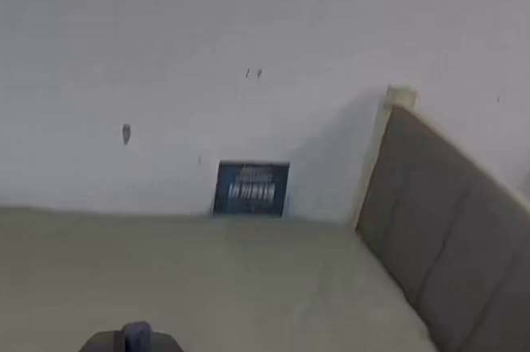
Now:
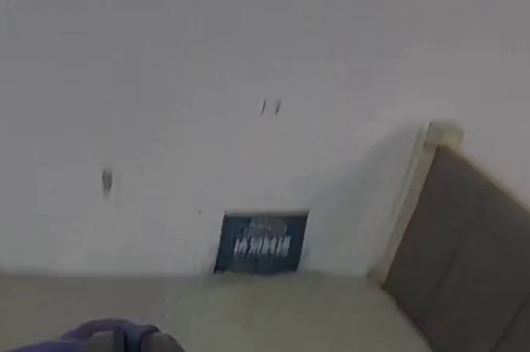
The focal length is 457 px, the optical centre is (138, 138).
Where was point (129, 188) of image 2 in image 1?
[144, 140]
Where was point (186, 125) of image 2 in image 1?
[186, 91]
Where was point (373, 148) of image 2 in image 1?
[339, 111]
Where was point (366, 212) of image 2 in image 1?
[339, 165]
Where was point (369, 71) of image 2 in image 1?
[330, 48]
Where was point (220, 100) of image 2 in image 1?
[211, 72]
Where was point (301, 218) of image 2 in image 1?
[283, 168]
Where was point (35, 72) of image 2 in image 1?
[73, 52]
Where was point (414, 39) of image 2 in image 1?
[368, 22]
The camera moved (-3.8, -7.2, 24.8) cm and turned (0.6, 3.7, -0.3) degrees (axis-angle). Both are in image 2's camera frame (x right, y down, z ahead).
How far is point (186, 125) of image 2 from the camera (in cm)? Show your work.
Same point in image 1: (186, 91)
Lens distortion: small
With the camera's turn undone = (186, 91) rotated by (-0.6, -3.7, 0.3) degrees = (157, 96)
Parallax in x = 157 - 186 = -29 px
Pixels from centre = 157 - 138 = 19 px
Depth = (focal length · move right - pixels from centre · move ahead) / parallax = (457 · (-3.8) - 19 · 24.8) / (-29) = (-1736.6 - 471.2) / (-29) = -2207.8 / (-29) = 76.1 cm
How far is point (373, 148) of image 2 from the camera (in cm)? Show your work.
Same point in image 1: (339, 111)
Lens distortion: too large to triangulate
Depth ≈ 80.8 cm
